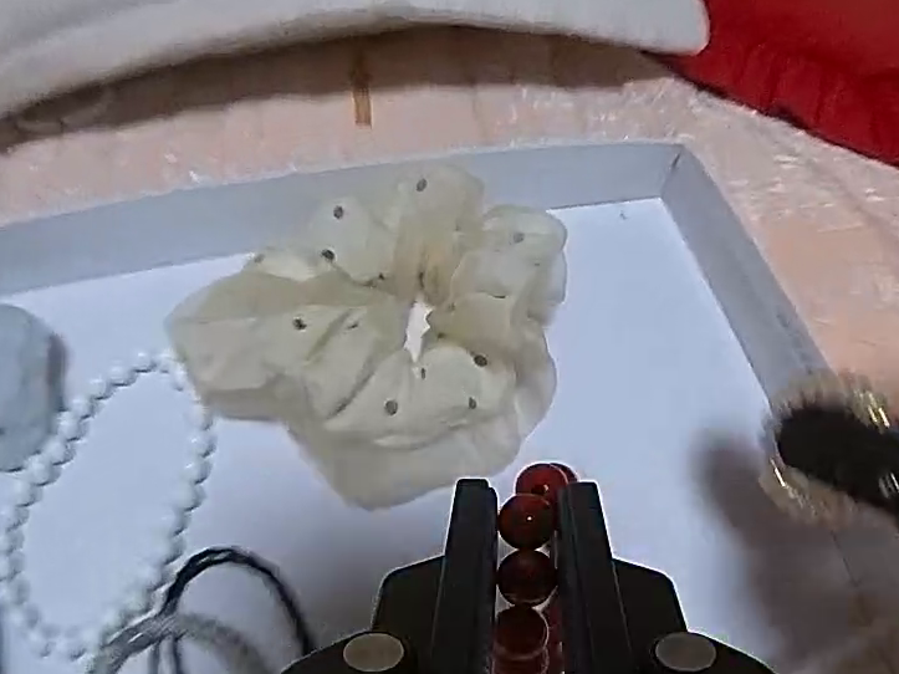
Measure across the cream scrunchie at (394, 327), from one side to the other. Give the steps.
Real size ≈ 10.4 cm
Opposite edges: (316, 214), (487, 474)
Size in pixels = √((487 - 316)² + (474 - 214)²) = 311 px
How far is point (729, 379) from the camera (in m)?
0.278
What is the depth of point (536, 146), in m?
0.289
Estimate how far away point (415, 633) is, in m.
0.084
